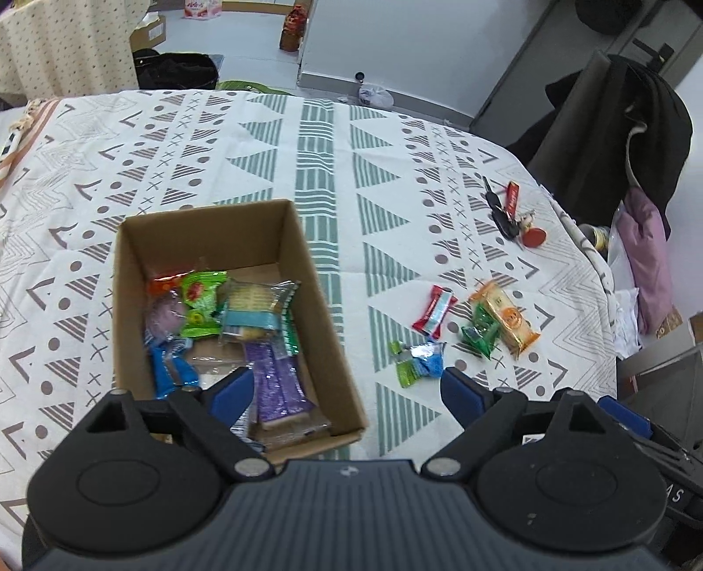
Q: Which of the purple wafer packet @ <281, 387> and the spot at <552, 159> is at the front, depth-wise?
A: the purple wafer packet @ <281, 387>
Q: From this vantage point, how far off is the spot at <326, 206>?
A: 407 mm
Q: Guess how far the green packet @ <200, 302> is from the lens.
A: 264 mm
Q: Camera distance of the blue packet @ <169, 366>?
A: 241 mm
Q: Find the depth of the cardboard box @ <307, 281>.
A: 258 mm
